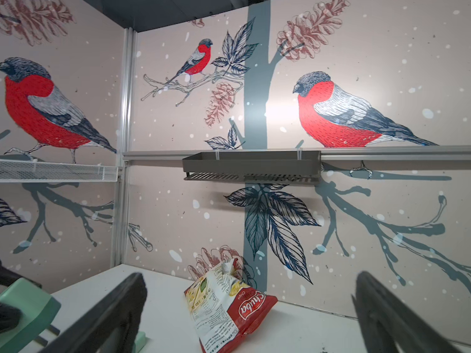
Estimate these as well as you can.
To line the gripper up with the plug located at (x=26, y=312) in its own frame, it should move 7.6 inches to the left and 4.2 inches down.
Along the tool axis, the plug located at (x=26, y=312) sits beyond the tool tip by 2.0 inches.
